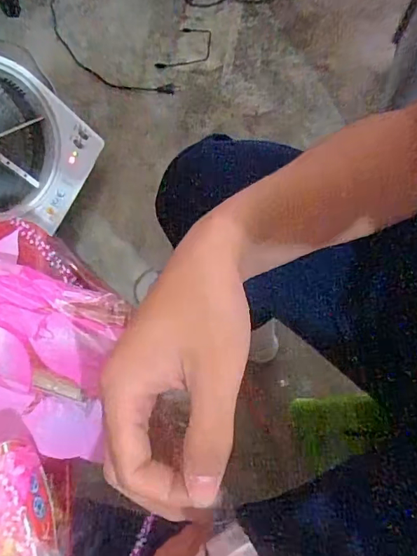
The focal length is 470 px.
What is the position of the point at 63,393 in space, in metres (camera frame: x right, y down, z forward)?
(-0.109, 0.086, 0.346)

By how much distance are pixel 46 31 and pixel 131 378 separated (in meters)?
1.202

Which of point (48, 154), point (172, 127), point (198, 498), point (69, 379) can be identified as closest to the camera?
point (198, 498)

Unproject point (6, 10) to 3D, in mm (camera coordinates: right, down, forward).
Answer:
(-508, -671, 1100)

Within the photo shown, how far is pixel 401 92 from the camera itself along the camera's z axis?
2.540 feet

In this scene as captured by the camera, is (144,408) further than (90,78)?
No

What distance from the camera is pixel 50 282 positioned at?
1.206ft

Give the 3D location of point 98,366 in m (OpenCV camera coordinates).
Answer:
(-0.082, 0.065, 0.345)

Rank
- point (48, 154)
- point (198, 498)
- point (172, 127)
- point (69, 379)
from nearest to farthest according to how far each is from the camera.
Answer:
point (198, 498), point (69, 379), point (48, 154), point (172, 127)

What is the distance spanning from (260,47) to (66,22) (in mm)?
513

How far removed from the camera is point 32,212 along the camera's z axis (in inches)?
33.56

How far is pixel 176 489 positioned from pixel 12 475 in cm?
14.7

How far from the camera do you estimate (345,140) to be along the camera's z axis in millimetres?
360

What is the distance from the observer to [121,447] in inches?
9.18

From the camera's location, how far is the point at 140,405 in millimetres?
233

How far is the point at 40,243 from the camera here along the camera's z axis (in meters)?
0.424

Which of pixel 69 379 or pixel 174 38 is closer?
pixel 69 379

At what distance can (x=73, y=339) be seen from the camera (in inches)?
13.50

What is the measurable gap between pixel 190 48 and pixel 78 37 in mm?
320

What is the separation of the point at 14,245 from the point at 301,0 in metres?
1.359

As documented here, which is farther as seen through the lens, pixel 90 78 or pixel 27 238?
pixel 90 78

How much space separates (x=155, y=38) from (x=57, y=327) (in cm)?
108.7

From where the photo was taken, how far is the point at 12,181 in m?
0.854
